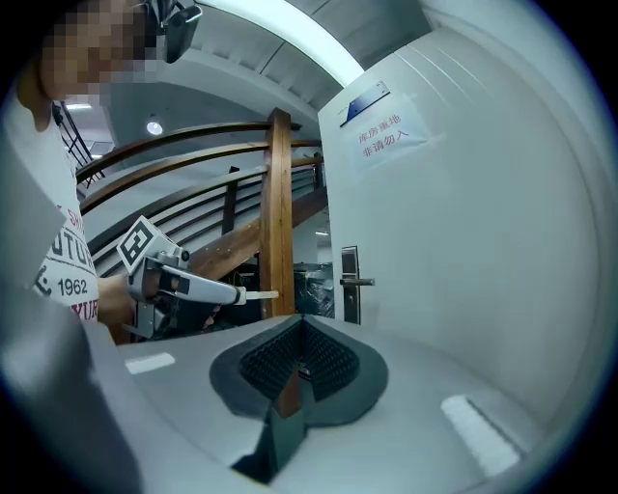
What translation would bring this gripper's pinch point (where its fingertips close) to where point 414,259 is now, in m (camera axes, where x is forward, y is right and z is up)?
(0.278, 0.333, 0.016)

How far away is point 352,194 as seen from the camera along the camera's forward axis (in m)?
0.57

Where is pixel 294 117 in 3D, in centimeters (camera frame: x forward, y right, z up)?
(108.4, -12.6, 120.4)

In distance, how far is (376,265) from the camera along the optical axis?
1.593 feet

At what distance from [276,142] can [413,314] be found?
4.082 ft

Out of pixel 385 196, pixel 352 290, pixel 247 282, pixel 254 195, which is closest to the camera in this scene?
pixel 385 196

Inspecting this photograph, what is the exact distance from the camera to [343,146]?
23.84 inches

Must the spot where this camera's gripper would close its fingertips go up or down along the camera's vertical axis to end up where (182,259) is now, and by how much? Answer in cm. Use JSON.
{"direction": "up", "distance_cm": 3.3}

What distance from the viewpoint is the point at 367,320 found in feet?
1.62

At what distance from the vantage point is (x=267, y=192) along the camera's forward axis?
34.57 inches

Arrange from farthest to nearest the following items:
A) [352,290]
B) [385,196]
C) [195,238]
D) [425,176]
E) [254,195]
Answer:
[254,195] > [195,238] > [352,290] > [385,196] > [425,176]

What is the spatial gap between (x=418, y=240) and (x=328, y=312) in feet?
3.47

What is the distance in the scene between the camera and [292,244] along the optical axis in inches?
35.75

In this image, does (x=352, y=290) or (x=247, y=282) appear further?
(x=247, y=282)

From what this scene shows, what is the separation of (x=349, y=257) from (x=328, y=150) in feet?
1.83

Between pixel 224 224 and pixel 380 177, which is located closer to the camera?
pixel 380 177

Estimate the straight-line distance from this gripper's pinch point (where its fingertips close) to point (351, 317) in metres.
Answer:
0.53

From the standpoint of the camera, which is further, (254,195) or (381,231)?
(254,195)

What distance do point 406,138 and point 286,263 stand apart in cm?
83.2

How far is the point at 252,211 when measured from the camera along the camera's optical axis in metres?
2.48

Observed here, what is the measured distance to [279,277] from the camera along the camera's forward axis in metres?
0.82

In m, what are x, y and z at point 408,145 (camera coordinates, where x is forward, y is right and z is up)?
(0.383, 0.350, 0.353)

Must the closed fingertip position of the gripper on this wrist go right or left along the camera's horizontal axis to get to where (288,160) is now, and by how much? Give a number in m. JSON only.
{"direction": "left", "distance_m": 0.133}

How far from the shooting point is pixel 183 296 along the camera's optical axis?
5.67 inches

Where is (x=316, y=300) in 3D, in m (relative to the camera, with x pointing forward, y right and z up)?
(1.253, 0.076, -0.480)

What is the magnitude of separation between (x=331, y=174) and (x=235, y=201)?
2.08m

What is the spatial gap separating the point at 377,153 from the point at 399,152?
0.09 m
